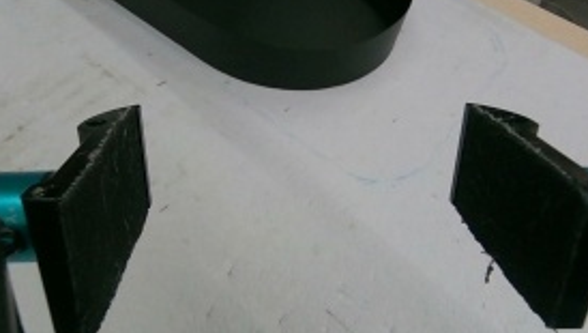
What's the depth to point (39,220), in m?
0.069m.

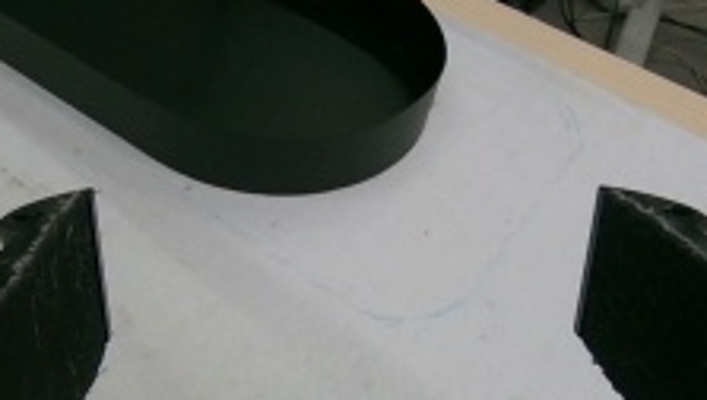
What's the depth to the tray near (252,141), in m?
0.258m.

